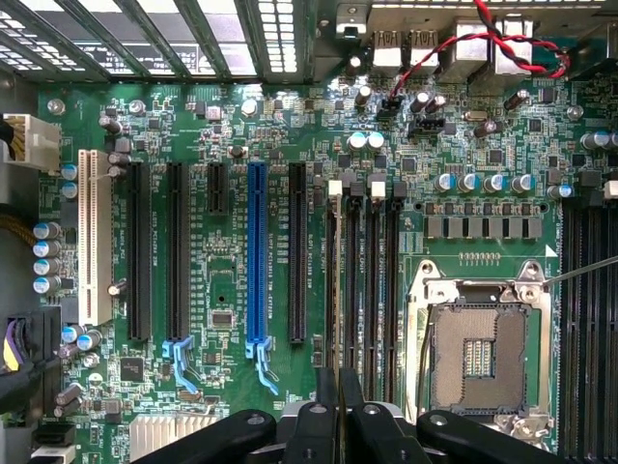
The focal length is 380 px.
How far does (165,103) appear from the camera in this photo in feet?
0.648

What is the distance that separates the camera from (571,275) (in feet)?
0.600

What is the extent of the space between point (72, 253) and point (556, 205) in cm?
25.6

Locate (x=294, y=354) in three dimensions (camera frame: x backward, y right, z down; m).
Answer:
(-0.200, -0.007, 0.062)

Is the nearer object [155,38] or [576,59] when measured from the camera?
[155,38]

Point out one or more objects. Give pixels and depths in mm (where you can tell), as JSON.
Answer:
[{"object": "ram", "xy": [337, 292]}, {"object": "open processor socket", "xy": [480, 358], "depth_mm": 199}]

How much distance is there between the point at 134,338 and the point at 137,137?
10.4 cm

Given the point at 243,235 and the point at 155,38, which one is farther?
the point at 243,235

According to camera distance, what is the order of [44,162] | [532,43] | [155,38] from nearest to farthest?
1. [532,43]
2. [155,38]
3. [44,162]

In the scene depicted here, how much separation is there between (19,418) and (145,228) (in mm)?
103

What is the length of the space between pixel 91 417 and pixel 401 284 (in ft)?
0.584

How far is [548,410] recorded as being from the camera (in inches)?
7.89

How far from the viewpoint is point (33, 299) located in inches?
7.64

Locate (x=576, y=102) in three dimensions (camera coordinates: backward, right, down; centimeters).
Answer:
(-19.9, 14.3, -7.1)

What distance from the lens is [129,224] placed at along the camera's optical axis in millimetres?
194

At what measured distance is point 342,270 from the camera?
0.648ft

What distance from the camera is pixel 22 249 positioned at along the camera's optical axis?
0.626 ft

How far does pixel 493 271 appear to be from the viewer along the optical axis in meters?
0.200
